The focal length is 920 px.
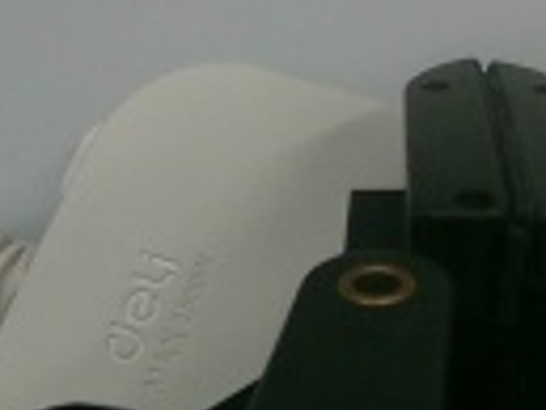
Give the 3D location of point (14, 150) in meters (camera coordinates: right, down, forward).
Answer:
(-0.041, -0.009, 0.156)

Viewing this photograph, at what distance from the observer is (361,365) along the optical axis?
0.220ft

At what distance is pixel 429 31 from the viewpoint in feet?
0.519

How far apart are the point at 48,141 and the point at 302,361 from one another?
0.098 metres

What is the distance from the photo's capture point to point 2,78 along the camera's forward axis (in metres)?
0.162

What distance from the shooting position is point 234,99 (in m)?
0.120

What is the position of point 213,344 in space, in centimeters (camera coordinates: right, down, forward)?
(-0.6, 1.6, 10.8)

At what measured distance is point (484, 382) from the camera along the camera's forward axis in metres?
0.083

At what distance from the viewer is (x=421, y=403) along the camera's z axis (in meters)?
0.063

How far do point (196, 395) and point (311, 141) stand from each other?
34 mm

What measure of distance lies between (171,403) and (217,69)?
0.143ft

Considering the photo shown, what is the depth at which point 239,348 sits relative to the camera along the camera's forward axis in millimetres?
107

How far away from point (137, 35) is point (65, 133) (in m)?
0.021

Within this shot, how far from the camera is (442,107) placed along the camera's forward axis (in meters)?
0.102

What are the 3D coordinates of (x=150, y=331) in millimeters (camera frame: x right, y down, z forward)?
(-13, 15, 109)

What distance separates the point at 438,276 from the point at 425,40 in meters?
0.089

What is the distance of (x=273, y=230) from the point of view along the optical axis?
0.113 metres
